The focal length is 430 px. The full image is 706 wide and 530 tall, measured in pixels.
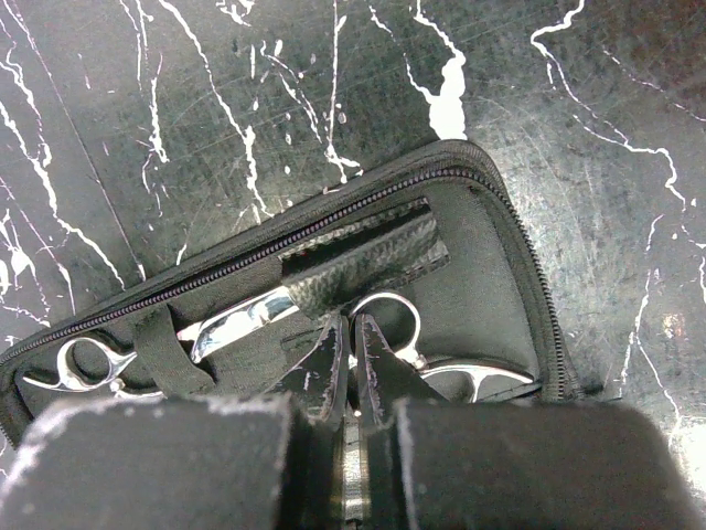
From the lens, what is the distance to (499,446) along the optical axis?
3.1 centimetres

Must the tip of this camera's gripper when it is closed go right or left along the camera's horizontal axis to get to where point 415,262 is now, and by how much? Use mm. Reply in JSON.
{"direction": "right", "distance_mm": 21}

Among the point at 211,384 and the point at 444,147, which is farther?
the point at 211,384

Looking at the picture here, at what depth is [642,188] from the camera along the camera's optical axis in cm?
13.6

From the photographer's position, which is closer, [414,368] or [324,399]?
[324,399]

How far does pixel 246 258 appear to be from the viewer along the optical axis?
0.150 metres

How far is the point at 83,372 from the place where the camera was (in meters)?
0.171

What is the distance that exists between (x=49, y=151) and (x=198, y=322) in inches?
3.30

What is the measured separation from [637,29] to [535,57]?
0.094ft

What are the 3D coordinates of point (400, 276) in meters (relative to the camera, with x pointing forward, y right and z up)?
(0.144, 0.014, -0.002)

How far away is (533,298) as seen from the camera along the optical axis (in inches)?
5.79

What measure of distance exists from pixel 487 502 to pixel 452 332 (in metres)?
0.124

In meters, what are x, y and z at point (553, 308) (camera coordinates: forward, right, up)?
(0.148, 0.068, -0.013)

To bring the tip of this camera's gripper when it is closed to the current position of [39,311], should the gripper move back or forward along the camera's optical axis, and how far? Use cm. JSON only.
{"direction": "forward", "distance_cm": 2.8}

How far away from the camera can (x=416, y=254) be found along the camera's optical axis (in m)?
0.141

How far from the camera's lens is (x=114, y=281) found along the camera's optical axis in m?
0.168

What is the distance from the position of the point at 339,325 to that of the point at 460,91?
0.270ft

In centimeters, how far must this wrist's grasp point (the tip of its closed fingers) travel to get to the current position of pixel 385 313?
1.2

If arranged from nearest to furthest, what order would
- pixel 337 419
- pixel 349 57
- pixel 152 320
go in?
pixel 337 419, pixel 349 57, pixel 152 320

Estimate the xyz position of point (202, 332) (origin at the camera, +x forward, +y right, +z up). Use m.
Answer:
(0.155, -0.056, -0.023)

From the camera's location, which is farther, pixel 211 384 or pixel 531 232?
pixel 211 384

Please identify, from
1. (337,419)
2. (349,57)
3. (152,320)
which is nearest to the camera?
(337,419)

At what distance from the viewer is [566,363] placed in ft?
0.508

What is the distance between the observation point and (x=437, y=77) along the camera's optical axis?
13.4 cm

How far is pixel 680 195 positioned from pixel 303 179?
121 millimetres

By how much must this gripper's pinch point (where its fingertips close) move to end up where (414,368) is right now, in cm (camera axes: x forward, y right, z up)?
(0.5, 2.2, -1.6)

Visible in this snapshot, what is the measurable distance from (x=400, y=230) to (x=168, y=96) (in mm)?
91
